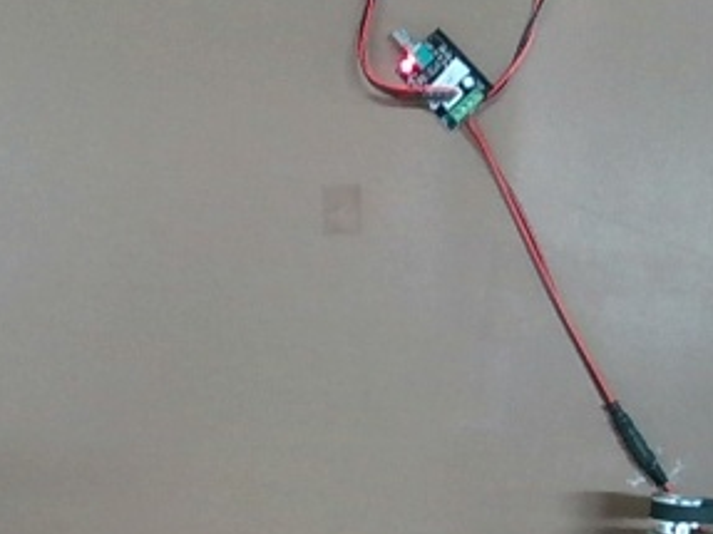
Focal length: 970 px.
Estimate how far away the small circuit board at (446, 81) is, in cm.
57.3
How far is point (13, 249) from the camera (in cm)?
57.9
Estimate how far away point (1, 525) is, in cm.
59.5
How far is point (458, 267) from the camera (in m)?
0.58
